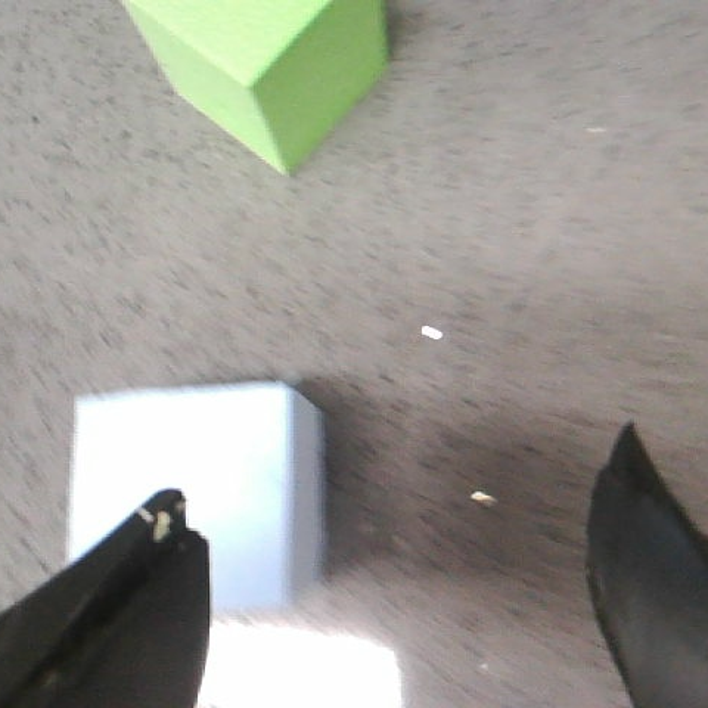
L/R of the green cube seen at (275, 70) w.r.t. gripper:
Left.
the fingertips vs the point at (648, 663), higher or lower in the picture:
Higher.
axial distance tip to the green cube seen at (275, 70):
14.3 cm.
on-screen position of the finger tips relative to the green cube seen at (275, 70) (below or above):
Below.
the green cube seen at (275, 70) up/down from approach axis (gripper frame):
Up by 6.9 cm.
